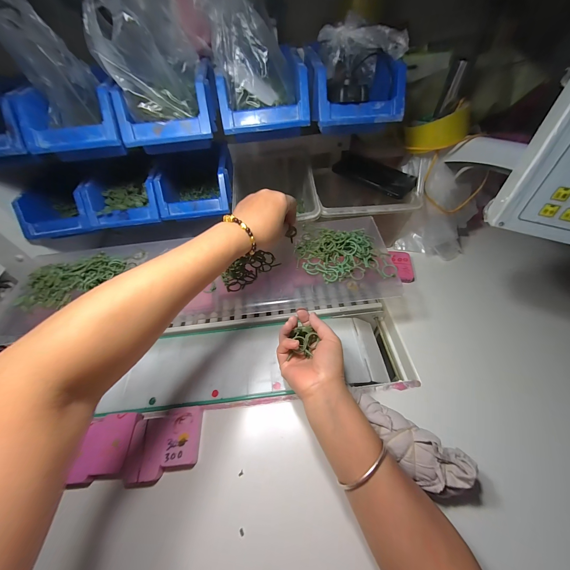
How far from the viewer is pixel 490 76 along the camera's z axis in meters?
0.413

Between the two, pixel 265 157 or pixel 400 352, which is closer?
pixel 400 352

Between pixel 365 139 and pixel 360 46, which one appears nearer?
pixel 360 46

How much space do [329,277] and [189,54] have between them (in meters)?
0.376

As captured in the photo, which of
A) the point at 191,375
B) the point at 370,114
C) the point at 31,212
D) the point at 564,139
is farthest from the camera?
the point at 31,212

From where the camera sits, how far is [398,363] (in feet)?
1.411

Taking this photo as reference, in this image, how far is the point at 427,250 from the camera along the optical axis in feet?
1.747

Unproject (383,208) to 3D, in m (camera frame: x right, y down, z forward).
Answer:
(0.180, -0.139, 0.444)

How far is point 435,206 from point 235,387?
1.614ft

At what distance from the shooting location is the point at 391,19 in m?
0.533

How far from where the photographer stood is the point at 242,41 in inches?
12.15

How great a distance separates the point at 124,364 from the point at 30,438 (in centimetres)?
7.1

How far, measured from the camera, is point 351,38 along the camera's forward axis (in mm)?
347

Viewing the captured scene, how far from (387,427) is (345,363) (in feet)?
0.371

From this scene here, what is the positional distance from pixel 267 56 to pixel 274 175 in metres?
0.263

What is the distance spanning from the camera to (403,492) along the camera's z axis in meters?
0.235

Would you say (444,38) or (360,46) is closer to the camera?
(360,46)

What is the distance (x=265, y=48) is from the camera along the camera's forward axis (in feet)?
1.036

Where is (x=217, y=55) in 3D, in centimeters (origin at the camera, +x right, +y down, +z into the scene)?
(-8.8, -29.9, 31.6)

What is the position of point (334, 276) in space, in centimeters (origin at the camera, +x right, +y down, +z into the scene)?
(7.6, -1.3, 37.5)

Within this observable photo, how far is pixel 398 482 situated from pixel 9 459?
29.7cm

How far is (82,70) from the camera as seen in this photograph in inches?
12.43

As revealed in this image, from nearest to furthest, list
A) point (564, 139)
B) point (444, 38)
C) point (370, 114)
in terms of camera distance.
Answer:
point (564, 139), point (370, 114), point (444, 38)
